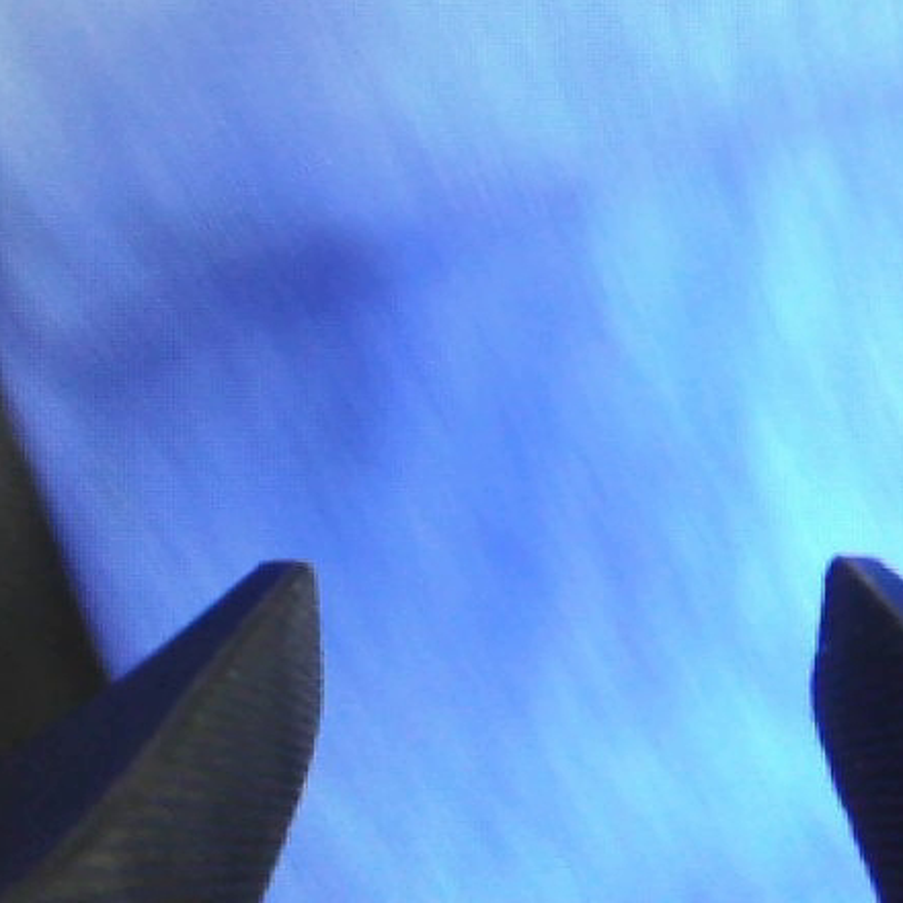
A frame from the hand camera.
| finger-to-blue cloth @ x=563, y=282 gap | 8.3 cm |
